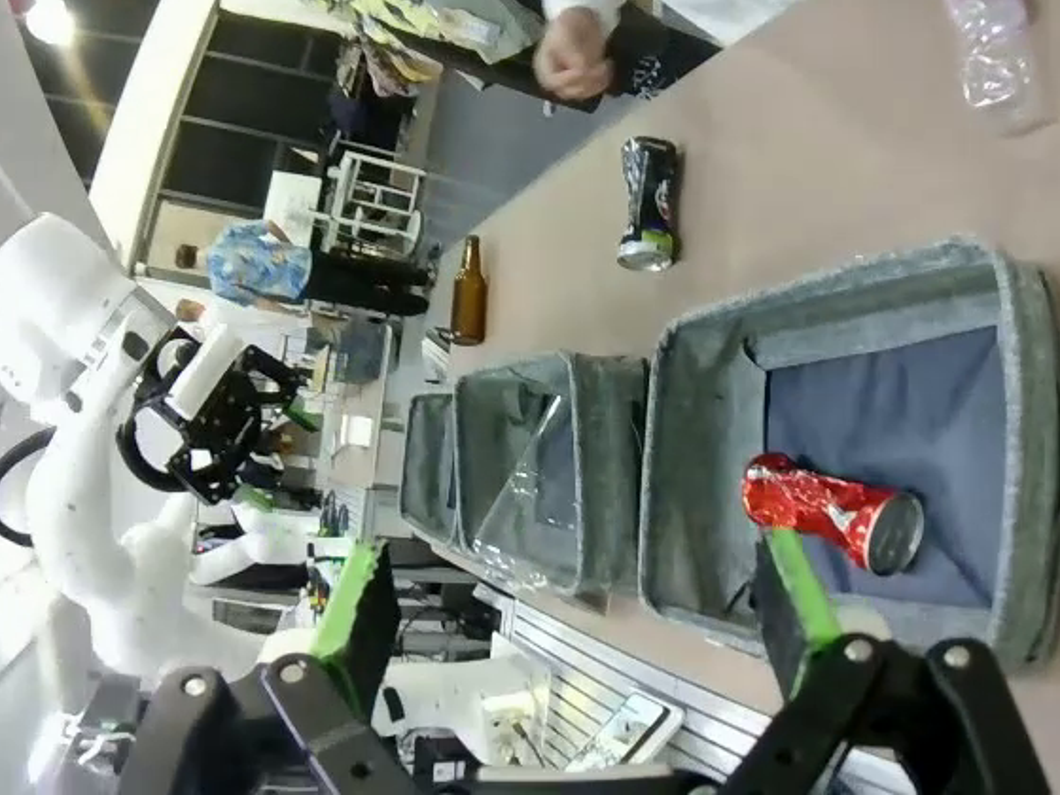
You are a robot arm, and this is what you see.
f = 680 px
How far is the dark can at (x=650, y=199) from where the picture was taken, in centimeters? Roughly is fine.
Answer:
~65 cm
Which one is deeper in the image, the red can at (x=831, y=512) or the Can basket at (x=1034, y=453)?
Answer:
the red can
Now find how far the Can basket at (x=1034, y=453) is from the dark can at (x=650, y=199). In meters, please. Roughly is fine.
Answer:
~0.45 m
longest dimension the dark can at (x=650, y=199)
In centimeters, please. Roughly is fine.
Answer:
~13 cm
